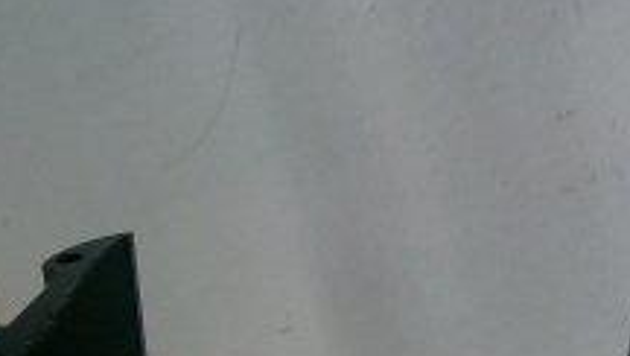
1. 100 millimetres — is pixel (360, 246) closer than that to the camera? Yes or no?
no
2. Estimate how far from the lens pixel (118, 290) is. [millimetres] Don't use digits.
one hundred one millimetres
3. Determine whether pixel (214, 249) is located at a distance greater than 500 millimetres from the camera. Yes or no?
no
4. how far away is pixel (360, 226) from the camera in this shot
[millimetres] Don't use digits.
two hundred thirty-four millimetres
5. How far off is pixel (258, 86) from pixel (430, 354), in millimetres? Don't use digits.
one hundred twenty-one millimetres
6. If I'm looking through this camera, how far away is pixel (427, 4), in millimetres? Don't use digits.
two hundred twenty-five millimetres
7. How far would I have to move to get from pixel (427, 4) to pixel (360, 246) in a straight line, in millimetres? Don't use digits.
eighty-nine millimetres
